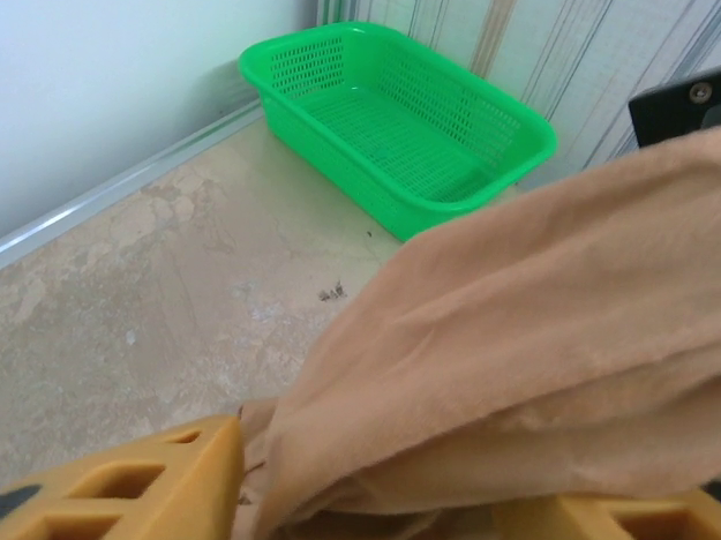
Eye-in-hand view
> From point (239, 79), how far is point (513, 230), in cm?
74 centimetres
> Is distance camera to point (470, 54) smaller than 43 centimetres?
nope
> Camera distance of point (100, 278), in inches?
18 inches
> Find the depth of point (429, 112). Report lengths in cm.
67 centimetres
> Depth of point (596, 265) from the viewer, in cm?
7 centimetres
